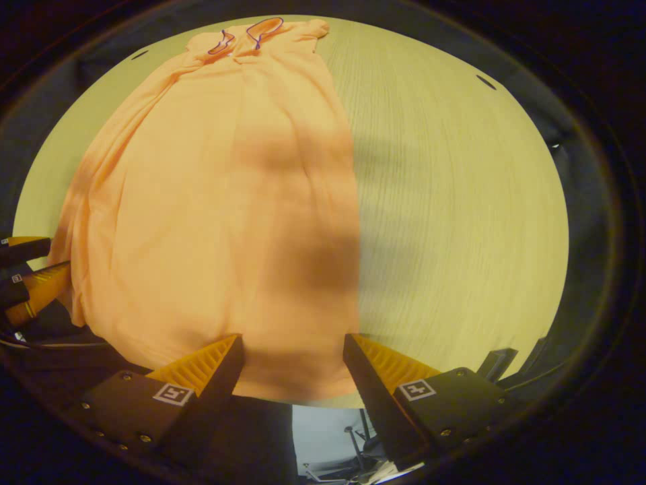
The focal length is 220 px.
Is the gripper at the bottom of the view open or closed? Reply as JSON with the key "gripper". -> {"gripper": "open"}
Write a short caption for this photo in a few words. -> Orange fabric on a pale wood-grain table
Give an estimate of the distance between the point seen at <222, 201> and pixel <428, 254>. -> Roughly 14.8 cm.
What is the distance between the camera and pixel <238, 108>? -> Roughly 13.4 cm.
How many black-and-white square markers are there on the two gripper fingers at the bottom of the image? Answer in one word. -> Two
